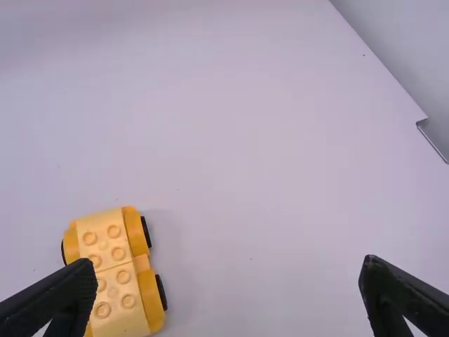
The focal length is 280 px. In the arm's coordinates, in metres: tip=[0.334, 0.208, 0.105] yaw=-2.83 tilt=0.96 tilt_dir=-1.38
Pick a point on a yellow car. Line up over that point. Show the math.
Yellow car: at (130, 305)
Spot straight below the gripper: (196, 300)
Offset right in the picture ≈ -0.046 m
Offset up in the picture ≈ -0.006 m
Picture right, in the arm's axes = (cos(yaw), sin(yaw)) = (cos(-2.83), sin(-2.83)) = (-0.952, -0.307)
Picture up, in the arm's axes = (-sin(yaw), cos(yaw)) = (0.307, -0.952)
Move = offset right * picture right + offset up * picture up = -0.046 * (-0.952, -0.307) + (-0.006) * (0.307, -0.952) = (0.042, 0.020) m
Target = tip + move = (0.334, 0.208) + (0.042, 0.020) = (0.376, 0.228) m
Length of the move = sqrt(0.042^2 + 0.020^2) = 0.047 m
Lined up before the move (within 0.02 m)? 0.047 >= 0.02, so no
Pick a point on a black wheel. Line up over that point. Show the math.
Black wheel: at (158, 277)
Spot straight below the gripper: (196, 300)
Offset right in the picture ≈ -0.031 m
Offset up in the picture ≈ 0.014 m
Picture right, in the arm's axes = (cos(yaw), sin(yaw)) = (cos(-2.83), sin(-2.83)) = (-0.952, -0.307)
Picture up, in the arm's axes = (-sin(yaw), cos(yaw)) = (0.307, -0.952)
Move = offset right * picture right + offset up * picture up = -0.031 * (-0.952, -0.307) + 0.014 * (0.307, -0.952) = (0.034, -0.004) m
Target = tip + move = (0.334, 0.208) + (0.034, -0.004) = (0.368, 0.204) m
Length of the move = sqrt(0.034^2 + (-0.004)^2) = 0.034 m
Lined up before the move (within 0.02 m)? 0.034 >= 0.02, so no
